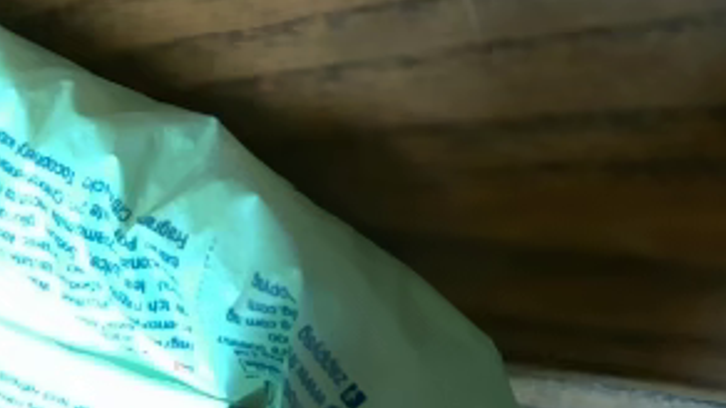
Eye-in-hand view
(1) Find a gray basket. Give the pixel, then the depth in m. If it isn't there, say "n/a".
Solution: n/a
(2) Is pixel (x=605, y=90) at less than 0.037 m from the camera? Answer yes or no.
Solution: No
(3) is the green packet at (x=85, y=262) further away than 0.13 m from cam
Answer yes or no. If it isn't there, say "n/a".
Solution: No
